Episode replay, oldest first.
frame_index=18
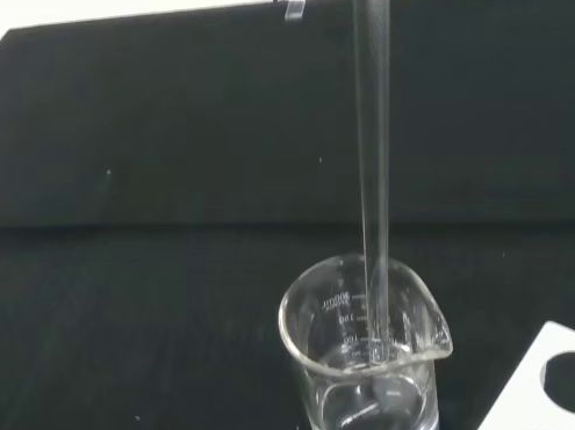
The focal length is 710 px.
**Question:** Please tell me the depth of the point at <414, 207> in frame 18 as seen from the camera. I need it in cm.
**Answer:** Approximately 49.5 centimetres

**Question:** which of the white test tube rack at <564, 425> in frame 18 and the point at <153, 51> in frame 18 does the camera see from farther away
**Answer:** The point at <153, 51> in frame 18

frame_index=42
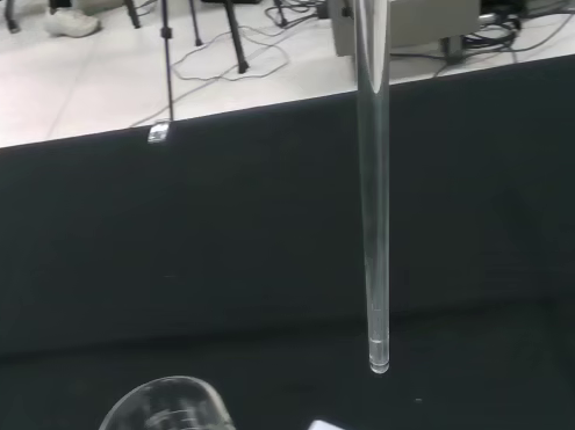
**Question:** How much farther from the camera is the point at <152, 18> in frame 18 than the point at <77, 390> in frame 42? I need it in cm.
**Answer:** 25.5 centimetres

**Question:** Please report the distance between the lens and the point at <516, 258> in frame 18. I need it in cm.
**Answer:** Approximately 44.8 centimetres

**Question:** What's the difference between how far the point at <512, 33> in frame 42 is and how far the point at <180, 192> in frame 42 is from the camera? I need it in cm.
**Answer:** Approximately 182.5 centimetres

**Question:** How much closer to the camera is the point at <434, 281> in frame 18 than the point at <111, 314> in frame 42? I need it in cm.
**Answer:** 14.1 centimetres

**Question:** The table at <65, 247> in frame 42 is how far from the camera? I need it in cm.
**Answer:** Approximately 67.1 centimetres

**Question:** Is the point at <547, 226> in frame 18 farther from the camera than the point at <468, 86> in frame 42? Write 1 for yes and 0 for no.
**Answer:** 0

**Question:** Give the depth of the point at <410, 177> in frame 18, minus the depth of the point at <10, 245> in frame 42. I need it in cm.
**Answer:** -17.3 centimetres

